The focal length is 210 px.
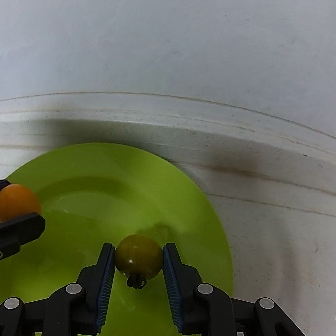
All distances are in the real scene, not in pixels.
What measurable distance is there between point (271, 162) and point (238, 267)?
0.325 feet

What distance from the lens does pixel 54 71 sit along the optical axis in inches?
5.86

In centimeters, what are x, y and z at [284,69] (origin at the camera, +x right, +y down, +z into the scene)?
(8.8, -7.4, 12.6)

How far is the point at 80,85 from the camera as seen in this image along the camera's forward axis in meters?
0.16

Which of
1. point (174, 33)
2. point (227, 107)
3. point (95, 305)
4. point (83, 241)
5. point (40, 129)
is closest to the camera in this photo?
point (95, 305)

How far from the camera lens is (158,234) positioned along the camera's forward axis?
0.484 ft

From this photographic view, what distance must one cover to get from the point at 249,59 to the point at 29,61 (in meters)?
0.18

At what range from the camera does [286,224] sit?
0.17 m

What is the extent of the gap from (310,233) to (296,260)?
0.04 metres

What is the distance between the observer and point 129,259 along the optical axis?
0.338 ft

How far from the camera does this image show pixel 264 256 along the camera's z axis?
0.15 metres

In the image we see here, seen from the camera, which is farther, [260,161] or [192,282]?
[260,161]

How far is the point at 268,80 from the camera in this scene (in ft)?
0.45

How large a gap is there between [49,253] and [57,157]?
0.09 metres

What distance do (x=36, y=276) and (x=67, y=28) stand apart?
192 mm

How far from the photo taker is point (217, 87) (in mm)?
151

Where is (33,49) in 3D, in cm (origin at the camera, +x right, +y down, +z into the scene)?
(-10.7, -10.6, 12.9)

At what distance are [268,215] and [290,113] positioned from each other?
9.2 cm

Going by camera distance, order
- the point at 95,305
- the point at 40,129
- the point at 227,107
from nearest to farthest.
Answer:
1. the point at 95,305
2. the point at 227,107
3. the point at 40,129

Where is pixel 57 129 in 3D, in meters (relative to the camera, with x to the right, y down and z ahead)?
(-0.109, -0.041, 0.186)

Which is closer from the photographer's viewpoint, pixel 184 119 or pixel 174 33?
pixel 174 33

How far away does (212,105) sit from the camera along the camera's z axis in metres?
0.16

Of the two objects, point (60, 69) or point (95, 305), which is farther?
point (60, 69)
